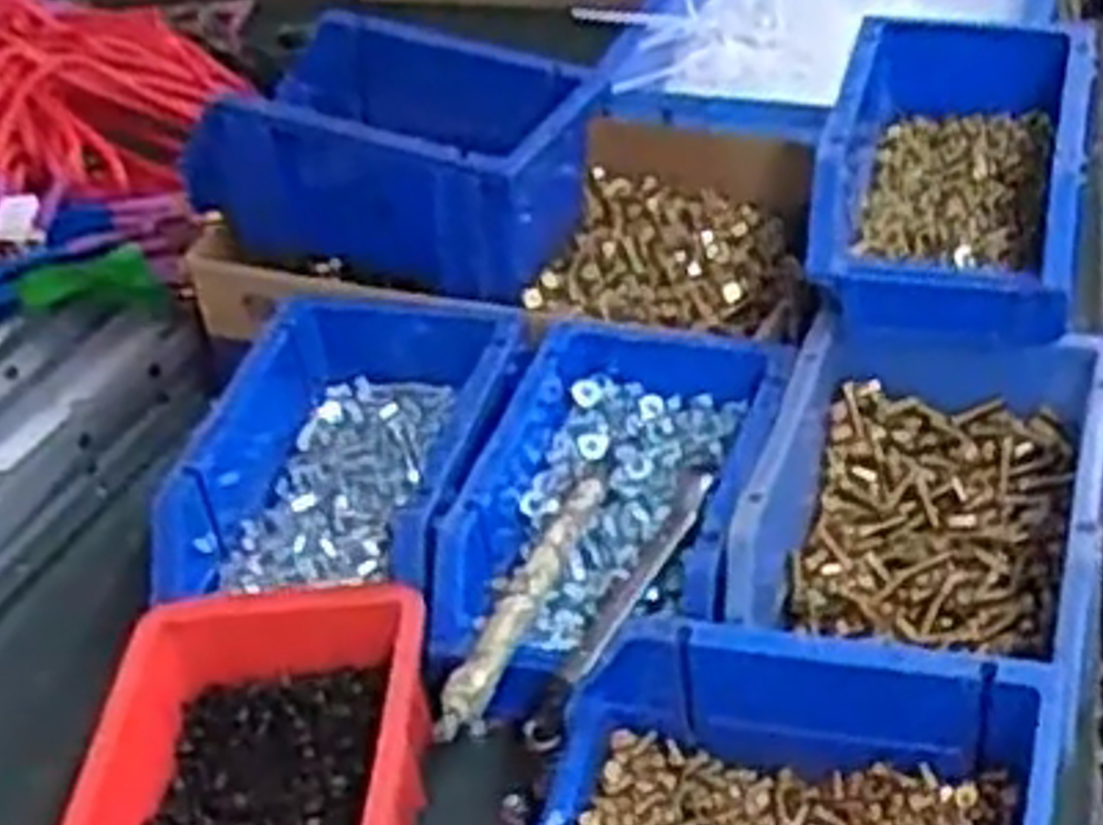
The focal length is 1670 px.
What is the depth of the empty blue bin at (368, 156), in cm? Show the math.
Edges: (194, 128), (583, 203)
True span ≈ 17.8 cm
Apparent span = √((583 − 194)² + (203 − 128)²) = 396 px
Depth = focal length × true span / apparent span = 1670 × 17.8 / 396 = 75.1 cm
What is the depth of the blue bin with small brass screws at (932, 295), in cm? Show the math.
Edges: (950, 21), (950, 340)
True span ≈ 13.1 cm
Apparent span = 340 − 21 = 319 px
Depth = focal length × true span / apparent span = 1670 × 13.1 / 319 = 68.6 cm
